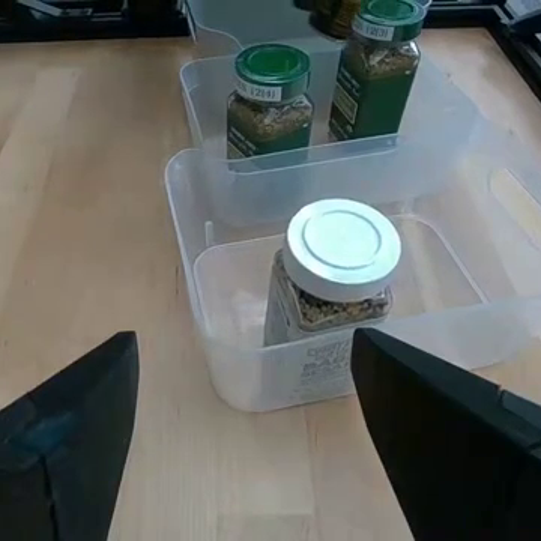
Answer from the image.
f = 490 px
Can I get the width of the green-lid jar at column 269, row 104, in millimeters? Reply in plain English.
A grasp on the green-lid jar at column 269, row 104 requires a jaw opening of about 50 millimeters.
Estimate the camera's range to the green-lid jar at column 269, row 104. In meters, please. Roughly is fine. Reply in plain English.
The range from the camera to the green-lid jar at column 269, row 104 is 0.29 meters.
